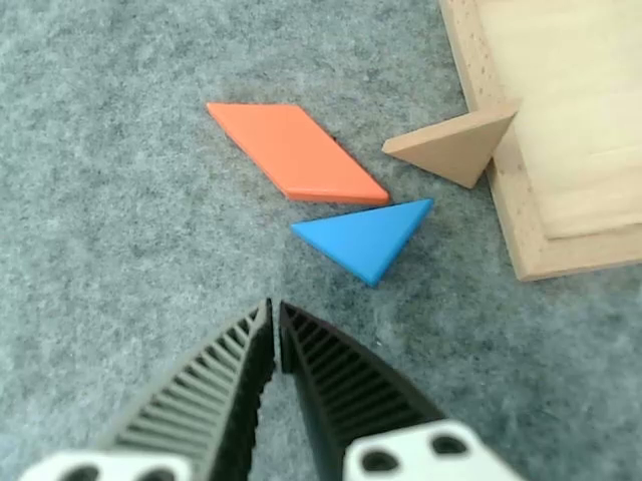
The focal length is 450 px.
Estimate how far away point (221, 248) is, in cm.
16.1
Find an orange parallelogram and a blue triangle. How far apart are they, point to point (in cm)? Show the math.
Orange parallelogram: at (306, 164), depth: about 15.7 cm
Blue triangle: at (364, 241), depth: about 14.6 cm
Gap across the image: about 3.3 cm
Depth gap = 15.7 - 14.6 = 1.1 cm
Distance = sqrt(gap across the image^2 + depth gap^2) = sqrt(3.3^2 + 1.1^2) = 3.5 cm
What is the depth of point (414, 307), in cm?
15.0
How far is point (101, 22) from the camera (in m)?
0.191
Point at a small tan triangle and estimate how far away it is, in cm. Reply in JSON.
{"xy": [453, 149], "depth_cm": 14.6}
